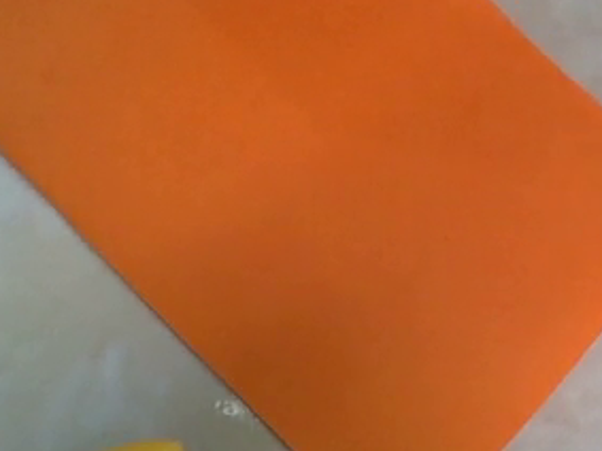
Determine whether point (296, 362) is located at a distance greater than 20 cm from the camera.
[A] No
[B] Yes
A
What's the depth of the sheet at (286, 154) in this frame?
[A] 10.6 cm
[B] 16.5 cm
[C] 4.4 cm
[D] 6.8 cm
B
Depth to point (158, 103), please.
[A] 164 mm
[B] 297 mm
A
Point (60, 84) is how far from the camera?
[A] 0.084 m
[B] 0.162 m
B
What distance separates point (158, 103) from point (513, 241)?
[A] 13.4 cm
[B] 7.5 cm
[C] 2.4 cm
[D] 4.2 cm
B
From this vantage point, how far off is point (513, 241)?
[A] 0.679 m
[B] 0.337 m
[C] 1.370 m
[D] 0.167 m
D
